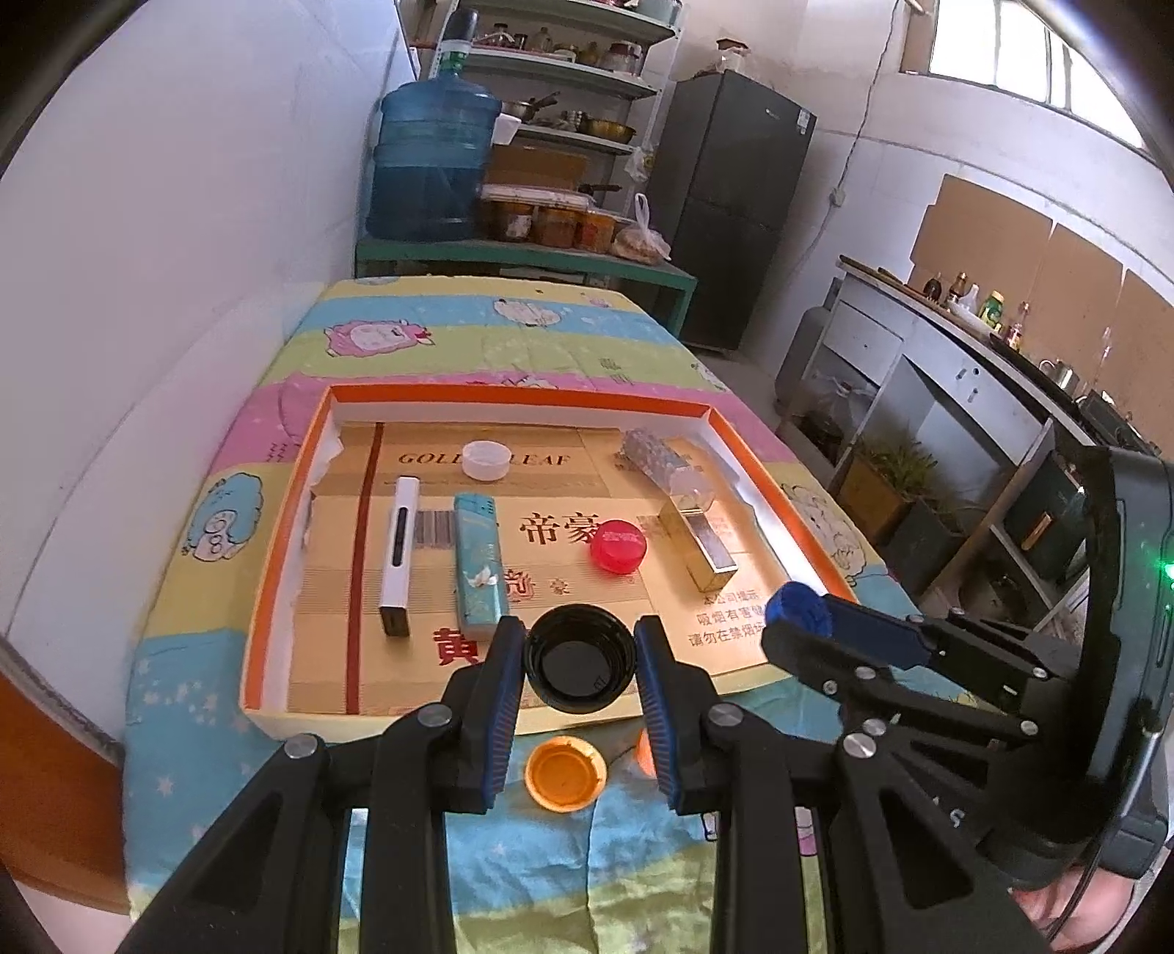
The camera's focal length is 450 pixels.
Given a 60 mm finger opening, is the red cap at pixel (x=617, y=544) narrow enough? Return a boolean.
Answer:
true
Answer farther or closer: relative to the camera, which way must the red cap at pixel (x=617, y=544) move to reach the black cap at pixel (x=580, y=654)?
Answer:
closer
